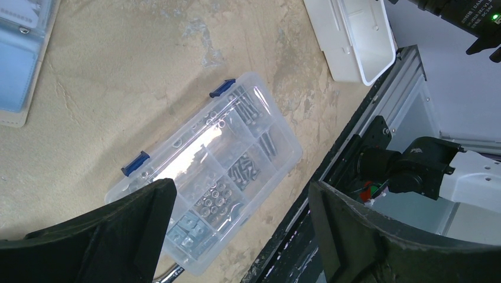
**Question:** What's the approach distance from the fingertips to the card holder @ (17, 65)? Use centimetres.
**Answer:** 9.9

